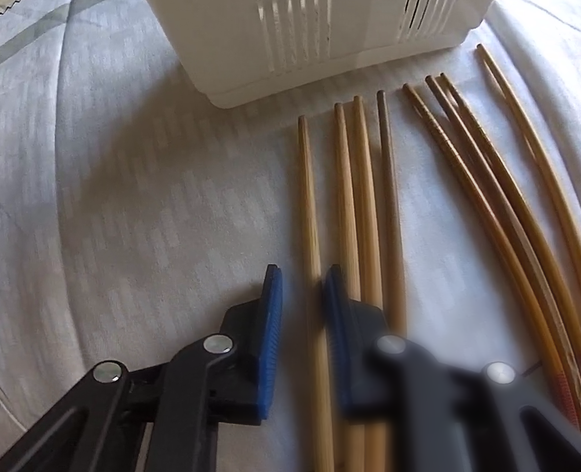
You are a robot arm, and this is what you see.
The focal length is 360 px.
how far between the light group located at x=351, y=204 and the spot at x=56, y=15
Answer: 23.4 centimetres.
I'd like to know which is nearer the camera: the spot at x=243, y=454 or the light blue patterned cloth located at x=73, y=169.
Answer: The spot at x=243, y=454.
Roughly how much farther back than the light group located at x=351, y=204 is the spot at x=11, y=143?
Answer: 2.2 centimetres.
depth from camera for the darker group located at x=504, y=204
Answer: 13.0 centimetres.
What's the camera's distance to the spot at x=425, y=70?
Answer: 14.5 centimetres.
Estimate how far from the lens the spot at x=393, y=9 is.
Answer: 10.6 centimetres.
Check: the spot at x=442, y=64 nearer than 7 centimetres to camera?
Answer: No.
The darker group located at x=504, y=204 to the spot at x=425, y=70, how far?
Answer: 7.2 centimetres.
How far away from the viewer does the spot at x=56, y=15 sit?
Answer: 17.2 centimetres.
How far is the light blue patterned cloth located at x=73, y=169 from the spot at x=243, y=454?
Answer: 14.9 centimetres.
